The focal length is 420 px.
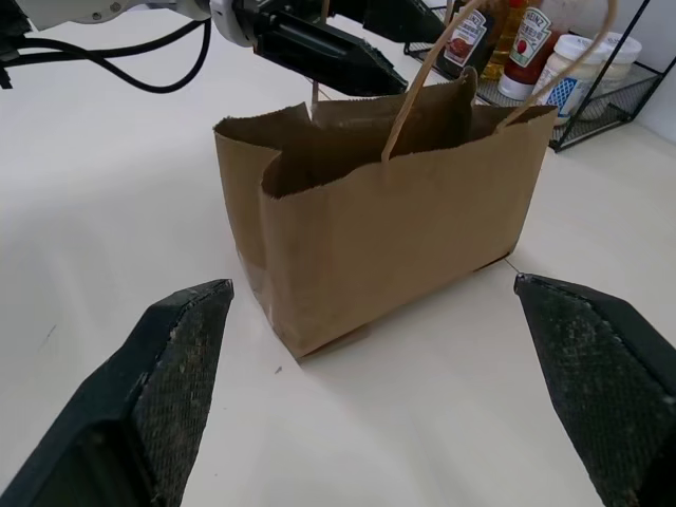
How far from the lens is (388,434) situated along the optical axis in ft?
0.845

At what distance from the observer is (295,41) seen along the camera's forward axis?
0.228m

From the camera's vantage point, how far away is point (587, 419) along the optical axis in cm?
7.4

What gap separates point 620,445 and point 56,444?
0.273 feet

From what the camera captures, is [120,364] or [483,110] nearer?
[120,364]

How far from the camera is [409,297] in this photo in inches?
12.20

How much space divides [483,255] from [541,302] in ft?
0.850

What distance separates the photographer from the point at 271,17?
228 millimetres

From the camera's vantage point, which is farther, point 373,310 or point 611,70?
point 611,70

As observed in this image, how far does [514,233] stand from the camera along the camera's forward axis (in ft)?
1.158

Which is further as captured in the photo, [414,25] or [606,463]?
[414,25]

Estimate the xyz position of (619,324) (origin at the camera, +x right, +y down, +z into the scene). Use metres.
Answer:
(0.048, 0.012, 0.069)

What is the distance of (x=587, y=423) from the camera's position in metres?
0.074

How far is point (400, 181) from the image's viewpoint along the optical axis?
236mm

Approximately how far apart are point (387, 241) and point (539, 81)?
434mm

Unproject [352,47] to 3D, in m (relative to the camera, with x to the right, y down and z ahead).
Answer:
(0.010, -0.110, 0.222)

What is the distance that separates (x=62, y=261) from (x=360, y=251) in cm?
23.7

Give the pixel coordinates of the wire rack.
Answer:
(607, 89)
